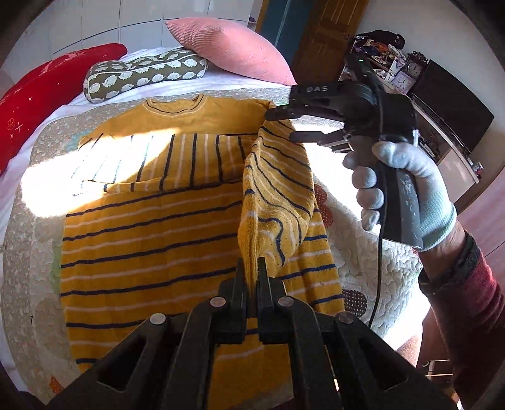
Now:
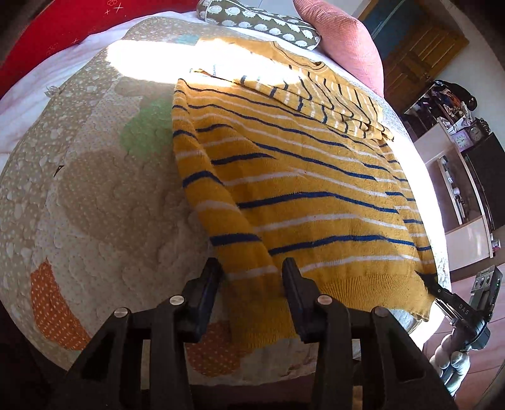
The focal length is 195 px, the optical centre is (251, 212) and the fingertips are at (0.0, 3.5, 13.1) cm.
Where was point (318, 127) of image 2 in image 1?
[182, 198]
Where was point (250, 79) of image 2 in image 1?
[110, 185]
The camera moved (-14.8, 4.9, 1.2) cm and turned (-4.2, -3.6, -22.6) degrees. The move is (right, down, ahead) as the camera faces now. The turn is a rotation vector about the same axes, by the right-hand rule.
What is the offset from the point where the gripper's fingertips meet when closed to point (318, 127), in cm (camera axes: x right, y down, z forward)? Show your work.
Same point in image 1: (182, 198)
Lens distortion: too large to triangulate
Depth ≈ 23.7 cm
Right of the camera ≈ 9.2 cm
Down from the camera ≈ -11.6 cm
Offset = (right, down, depth) - fingertips = (9.2, -11.6, 23.7) - (0.0, 3.5, 13.1) = (9.2, -15.1, 10.6) cm
If I closed now, would that point be between the fingertips? no
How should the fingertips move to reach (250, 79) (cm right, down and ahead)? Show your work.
Same point in image 1: (110, 185)
Lens distortion: too large to triangulate
Depth ≈ 22.0 cm
Right of the camera ≈ -0.1 cm
Down from the camera ≈ -18.2 cm
Offset = (right, down, depth) - fingertips = (-0.1, -18.2, 22.0) - (0.0, 3.5, 13.1) = (-0.1, -21.7, 8.9) cm
If I closed now, would that point be between the fingertips? no
